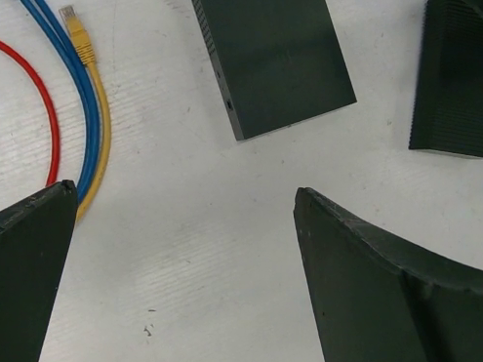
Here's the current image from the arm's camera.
Prompt: How much reach is still needed along the approach axis to get level with the ribbed black box at pixel <457, 110>?
Response: 168 mm ahead.

Prompt: Checking alignment with the ribbed black box at pixel <457, 110>: does the arm go left or right?
Response: Right.

